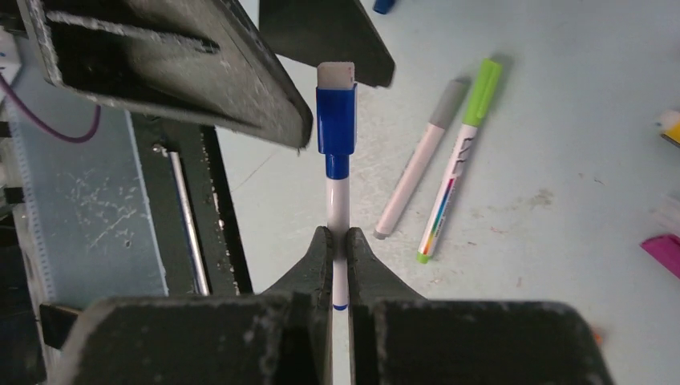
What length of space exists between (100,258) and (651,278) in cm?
60.8

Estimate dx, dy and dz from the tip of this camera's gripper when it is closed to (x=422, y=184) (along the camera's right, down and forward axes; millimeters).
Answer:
(58, -24, 98)

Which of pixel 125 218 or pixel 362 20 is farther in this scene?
pixel 125 218

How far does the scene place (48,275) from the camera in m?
0.599

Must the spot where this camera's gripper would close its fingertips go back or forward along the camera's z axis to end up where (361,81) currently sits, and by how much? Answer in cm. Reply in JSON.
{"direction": "forward", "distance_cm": 2.2}

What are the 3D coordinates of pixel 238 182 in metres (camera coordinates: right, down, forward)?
(-0.104, -0.010, 0.342)

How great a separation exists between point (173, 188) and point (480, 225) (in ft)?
1.079

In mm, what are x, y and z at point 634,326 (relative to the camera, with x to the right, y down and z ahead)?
(165, 76, 193)

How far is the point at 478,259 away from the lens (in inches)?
9.16

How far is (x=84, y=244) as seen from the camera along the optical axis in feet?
1.698

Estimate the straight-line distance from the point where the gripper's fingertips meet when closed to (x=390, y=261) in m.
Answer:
0.128

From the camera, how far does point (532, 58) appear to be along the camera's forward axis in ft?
0.673

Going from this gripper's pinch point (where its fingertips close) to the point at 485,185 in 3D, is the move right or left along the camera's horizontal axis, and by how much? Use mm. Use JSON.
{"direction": "right", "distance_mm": 94}

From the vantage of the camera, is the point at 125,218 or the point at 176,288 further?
the point at 125,218

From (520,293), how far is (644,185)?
0.092 metres

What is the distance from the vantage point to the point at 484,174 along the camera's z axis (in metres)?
0.226

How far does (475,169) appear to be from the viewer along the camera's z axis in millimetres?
228

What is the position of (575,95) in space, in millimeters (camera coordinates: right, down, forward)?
(133, -56, 196)

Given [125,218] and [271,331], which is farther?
[125,218]

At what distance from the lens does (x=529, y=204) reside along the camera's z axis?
0.214m

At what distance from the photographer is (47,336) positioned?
0.601 m

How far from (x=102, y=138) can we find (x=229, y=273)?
27.9 centimetres

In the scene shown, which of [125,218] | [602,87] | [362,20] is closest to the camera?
[362,20]

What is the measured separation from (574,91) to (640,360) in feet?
0.515

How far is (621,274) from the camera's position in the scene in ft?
0.634

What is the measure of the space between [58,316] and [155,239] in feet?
1.060

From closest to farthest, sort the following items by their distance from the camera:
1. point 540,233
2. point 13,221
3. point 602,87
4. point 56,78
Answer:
point 56,78 → point 602,87 → point 540,233 → point 13,221
